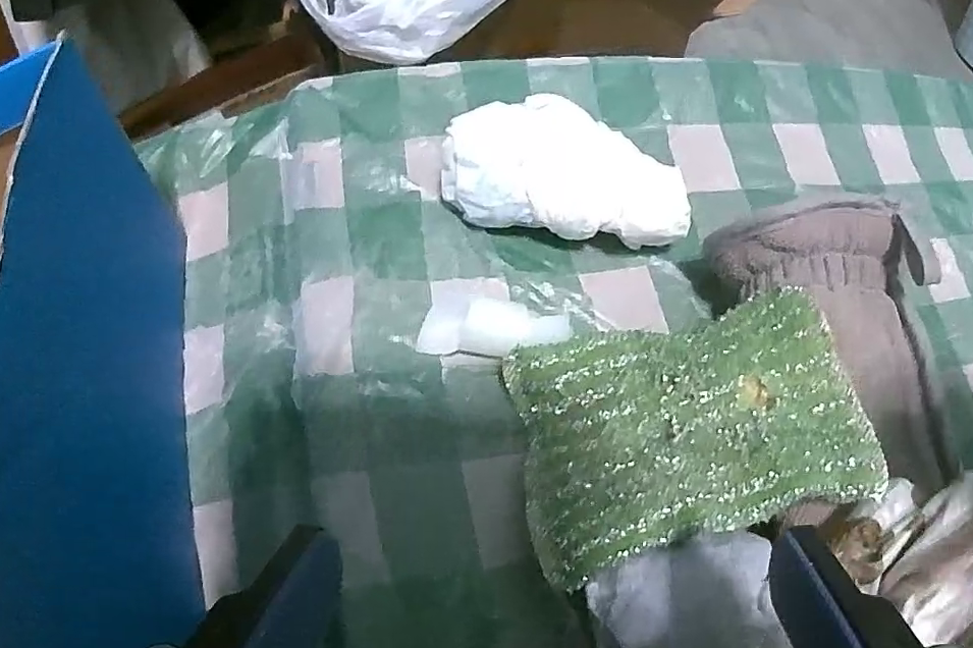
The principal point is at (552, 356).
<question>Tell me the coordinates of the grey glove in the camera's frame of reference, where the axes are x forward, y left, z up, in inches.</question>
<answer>(7.9, -4.2, 1.2)</answer>
